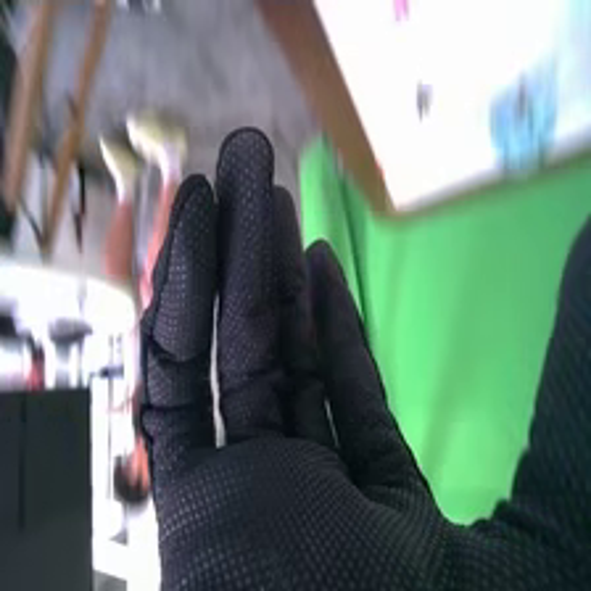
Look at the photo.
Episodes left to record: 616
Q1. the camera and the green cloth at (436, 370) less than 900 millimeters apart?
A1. No

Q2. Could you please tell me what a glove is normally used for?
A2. A glove is normally used to cover and protect the hand.

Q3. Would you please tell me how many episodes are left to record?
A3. There are 616 episodes left to record.

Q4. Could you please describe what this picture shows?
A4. A black textured hand or glove is held open in front of a blurry room, with a bright green sheet and a white surface on the right and what looks like a person in the background on the left.

